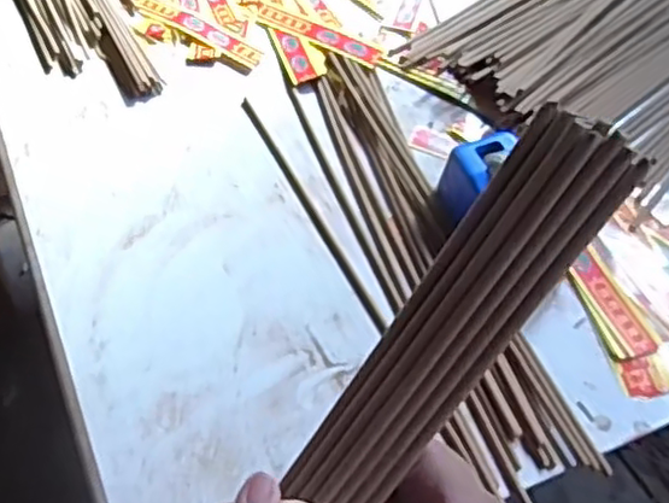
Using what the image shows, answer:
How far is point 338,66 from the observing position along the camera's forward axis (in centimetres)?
62.3

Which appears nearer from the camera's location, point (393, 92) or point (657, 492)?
point (393, 92)

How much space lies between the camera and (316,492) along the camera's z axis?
0.816ft

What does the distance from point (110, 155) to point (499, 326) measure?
15.80 inches

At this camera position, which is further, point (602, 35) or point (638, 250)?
point (602, 35)

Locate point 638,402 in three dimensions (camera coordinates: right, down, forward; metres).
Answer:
(0.182, 0.089, 0.499)

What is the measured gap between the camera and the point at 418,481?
0.259 metres

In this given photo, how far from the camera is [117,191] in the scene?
1.784 ft

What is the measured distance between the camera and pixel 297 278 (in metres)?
0.520

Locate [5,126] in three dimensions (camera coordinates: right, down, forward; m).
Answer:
(-0.254, -0.097, 0.562)

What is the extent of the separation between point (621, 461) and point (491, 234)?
0.801m

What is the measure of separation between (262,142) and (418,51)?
16.1 centimetres

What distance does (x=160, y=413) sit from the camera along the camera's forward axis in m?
0.462

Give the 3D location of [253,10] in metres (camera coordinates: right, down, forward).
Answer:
(-0.073, -0.213, 0.656)

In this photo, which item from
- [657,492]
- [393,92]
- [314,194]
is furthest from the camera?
[657,492]

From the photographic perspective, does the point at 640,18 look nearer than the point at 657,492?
Yes

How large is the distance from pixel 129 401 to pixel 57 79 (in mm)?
285

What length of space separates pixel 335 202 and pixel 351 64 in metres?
0.137

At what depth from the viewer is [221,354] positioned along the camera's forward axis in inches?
19.19

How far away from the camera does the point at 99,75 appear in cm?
60.2

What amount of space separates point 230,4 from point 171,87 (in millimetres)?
110

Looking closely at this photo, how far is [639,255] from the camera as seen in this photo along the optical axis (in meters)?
0.560

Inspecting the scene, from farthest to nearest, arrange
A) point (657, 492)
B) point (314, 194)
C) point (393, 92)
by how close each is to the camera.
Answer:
point (657, 492)
point (393, 92)
point (314, 194)
